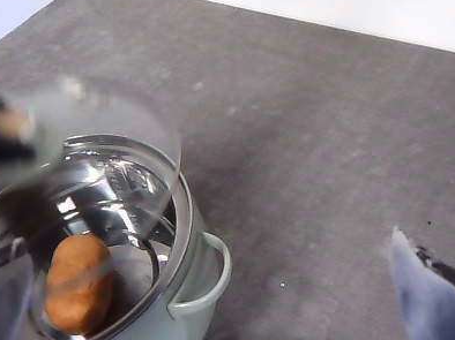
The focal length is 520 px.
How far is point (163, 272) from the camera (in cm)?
40.7
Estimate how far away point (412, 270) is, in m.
0.119
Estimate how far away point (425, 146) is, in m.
0.612
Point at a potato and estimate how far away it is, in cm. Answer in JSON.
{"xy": [80, 280], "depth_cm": 44.9}
